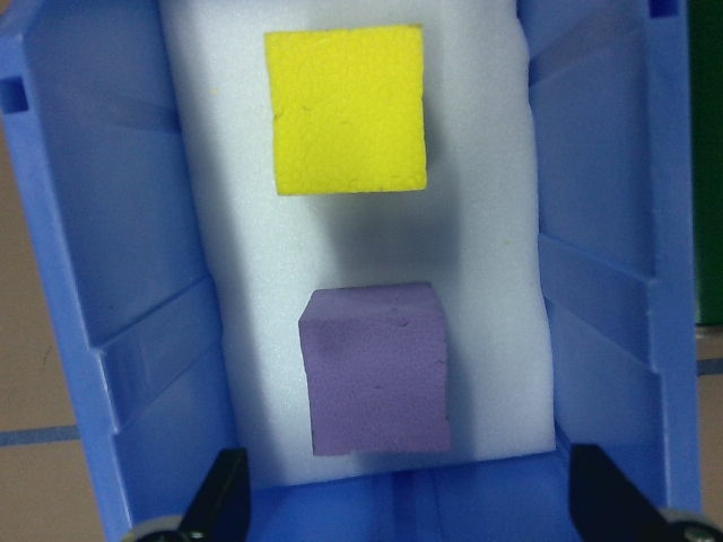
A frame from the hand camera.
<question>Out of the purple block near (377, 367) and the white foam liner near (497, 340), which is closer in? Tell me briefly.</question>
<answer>The purple block, I think.</answer>
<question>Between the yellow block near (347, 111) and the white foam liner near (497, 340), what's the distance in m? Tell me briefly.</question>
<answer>Around 0.146 metres.</answer>
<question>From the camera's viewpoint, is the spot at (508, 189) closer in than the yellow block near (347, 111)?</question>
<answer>no</answer>
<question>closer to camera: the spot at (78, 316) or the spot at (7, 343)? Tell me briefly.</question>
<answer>Going with the spot at (78, 316).</answer>
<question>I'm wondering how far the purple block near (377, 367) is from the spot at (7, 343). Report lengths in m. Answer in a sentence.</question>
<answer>They're about 0.238 metres apart.</answer>
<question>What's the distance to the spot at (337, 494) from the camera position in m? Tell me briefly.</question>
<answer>Roughly 0.284 metres from the viewpoint.</answer>
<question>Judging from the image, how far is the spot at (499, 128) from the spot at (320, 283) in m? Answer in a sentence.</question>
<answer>It's about 0.119 metres.</answer>
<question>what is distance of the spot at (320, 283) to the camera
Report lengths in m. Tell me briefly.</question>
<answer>0.271 metres.</answer>
